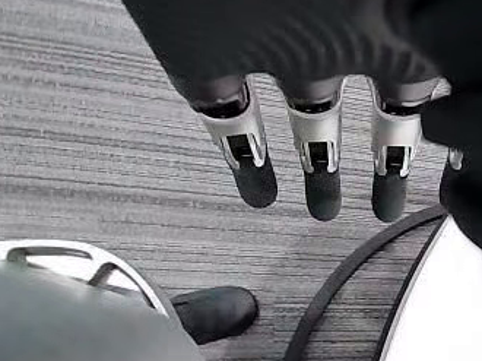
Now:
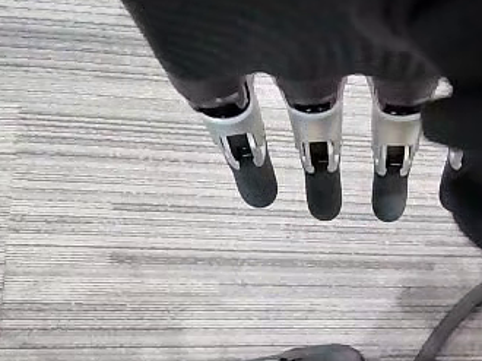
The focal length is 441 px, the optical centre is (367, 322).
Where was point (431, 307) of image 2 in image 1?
[327, 257]
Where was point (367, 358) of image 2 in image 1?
[261, 304]
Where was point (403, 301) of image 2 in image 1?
[299, 249]
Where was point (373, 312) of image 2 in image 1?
[267, 258]
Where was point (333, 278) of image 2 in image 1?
[226, 221]
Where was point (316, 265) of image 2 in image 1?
[208, 206]
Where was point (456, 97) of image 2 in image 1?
on the gripper
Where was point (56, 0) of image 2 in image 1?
out of view
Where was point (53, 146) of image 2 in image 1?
out of view
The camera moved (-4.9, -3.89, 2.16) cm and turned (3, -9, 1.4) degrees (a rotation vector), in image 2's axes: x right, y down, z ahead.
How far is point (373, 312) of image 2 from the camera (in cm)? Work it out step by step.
In image 1: (267, 258)
Lens distortion: small
With the camera's turn undone = (267, 258) rotated by (-3, 9, -1.4) degrees = (337, 284)
Shift in x = 337 - 373 = -36 px
Pixels from centre = 337 - 367 = -30 px
Depth = (focal length × move right - pixels from centre × move ahead) / shift = (441 × (-4.9) - (-30) × 2.16) / (-36) = (-2160.9 - (-64.8)) / (-36) = -2096.1 / (-36) = 58.2 cm
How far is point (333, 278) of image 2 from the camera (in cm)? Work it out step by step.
In image 1: (226, 221)
Lens distortion: small
With the camera's turn undone = (226, 221) rotated by (-3, 9, -1.4) degrees = (298, 251)
Shift in x = 298 - 333 = -35 px
Pixels from centre = 298 - 367 = -69 px
Depth = (focal length × move right - pixels from centre × move ahead) / shift = (441 × (-4.9) - (-69) × 2.16) / (-35) = (-2160.9 - (-149.04)) / (-35) = -2011.86 / (-35) = 57.5 cm
